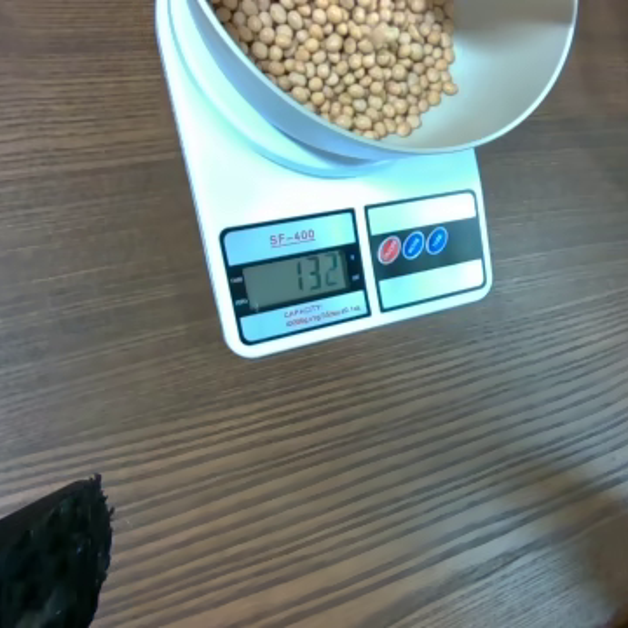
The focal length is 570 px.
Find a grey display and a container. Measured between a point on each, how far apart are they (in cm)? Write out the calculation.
Grey display: pixel (292, 279), depth ≈ 27.3 cm
Container: pixel (513, 35), depth ≈ 26.1 cm
Gap across the image ≈ 15.3 cm
Depth gap = 27.3 - 26.1 = 1.2 cm
Straight-line distance = √(gap across the image² + depth gap²) = √(15.3² + 1.2²) = 15.3 cm
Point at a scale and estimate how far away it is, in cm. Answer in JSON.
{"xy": [346, 238], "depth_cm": 28.3}
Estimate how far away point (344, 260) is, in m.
0.284
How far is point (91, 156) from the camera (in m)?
0.255
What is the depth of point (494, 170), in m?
0.343
